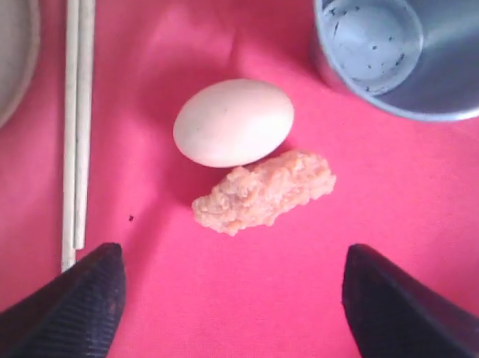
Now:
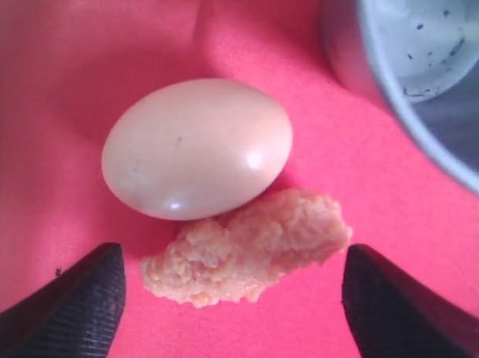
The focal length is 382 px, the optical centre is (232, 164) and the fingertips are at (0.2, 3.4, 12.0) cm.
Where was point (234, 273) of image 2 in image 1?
[258, 201]
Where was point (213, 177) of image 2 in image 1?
[245, 134]
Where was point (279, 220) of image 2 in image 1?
[286, 166]
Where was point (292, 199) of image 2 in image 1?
[294, 154]
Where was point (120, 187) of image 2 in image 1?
[185, 144]
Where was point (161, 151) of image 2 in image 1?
[214, 118]
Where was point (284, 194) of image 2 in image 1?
[289, 151]
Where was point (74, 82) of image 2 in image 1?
[152, 87]
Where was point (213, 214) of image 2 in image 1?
[243, 163]
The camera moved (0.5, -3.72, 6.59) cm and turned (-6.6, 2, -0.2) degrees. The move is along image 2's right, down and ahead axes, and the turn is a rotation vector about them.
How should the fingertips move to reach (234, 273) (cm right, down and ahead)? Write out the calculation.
In image 1: (258, 201)
Lens distortion: small
With the camera's turn undone = (258, 201) rotated by (6.6, -2, 0.2) degrees = (244, 157)
Parallax in y = 157 - 273 = -116 px
Pixels from centre = 157 - 164 = -7 px
Depth = (focal length * move down - pixels from centre * move ahead) / parallax = (382 * (-3.72) - (-7) * 6.59) / (-116) = (-1421.04 - (-46.13)) / (-116) = -1374.91 / (-116) = 11.9 cm
Right of the camera = (x - centre x) * depth / focal length = (234 - 232) * 11.9 / 382 = 0.1 cm
Down from the camera = (y - centre y) * depth / focal length = (273 - 164) * 11.9 / 382 = 3.4 cm
Offset = (right, down, depth) - fingertips = (0.1, 3.4, 11.9) - (0.2, 3.4, 12.0) = (-0.1, 0.0, -0.1) cm
Between the fingers? yes
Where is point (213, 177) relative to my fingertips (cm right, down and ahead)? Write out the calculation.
In image 1: (245, 134)
Lens distortion: small
With the camera's turn undone = (245, 134) rotated by (6.6, -2, 0.2) degrees = (232, 89)
Parallax in y = 89 - 177 = -88 px
Pixels from centre = 89 - 164 = -75 px
Depth = (focal length * move down - pixels from centre * move ahead) / parallax = (382 * (-3.72) - (-75) * 6.59) / (-88) = (-1421.04 - (-494.25)) / (-88) = -926.79 / (-88) = 10.5 cm
Right of the camera = (x - centre x) * depth / focal length = (213 - 232) * 10.5 / 382 = -0.5 cm
Down from the camera = (y - centre y) * depth / focal length = (177 - 164) * 10.5 / 382 = 0.4 cm
Offset = (right, down, depth) - fingertips = (-0.5, 0.4, 10.5) - (0.2, 3.4, 12.0) = (-0.7, -3.0, -1.5) cm
Between the fingers? no
